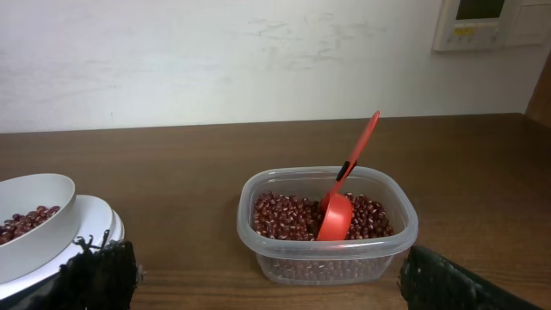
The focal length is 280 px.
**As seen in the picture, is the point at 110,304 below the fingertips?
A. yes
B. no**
A

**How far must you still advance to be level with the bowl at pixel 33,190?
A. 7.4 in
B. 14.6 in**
A

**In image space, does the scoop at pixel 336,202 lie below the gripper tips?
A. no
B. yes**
A

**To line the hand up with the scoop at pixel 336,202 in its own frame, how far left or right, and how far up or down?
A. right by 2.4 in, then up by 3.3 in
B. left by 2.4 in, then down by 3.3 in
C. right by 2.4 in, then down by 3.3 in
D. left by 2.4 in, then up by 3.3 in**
C

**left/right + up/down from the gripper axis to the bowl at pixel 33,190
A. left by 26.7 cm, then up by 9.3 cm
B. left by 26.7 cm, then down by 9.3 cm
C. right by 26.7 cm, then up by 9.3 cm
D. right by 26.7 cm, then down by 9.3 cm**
B

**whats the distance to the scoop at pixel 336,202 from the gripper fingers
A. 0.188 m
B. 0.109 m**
A

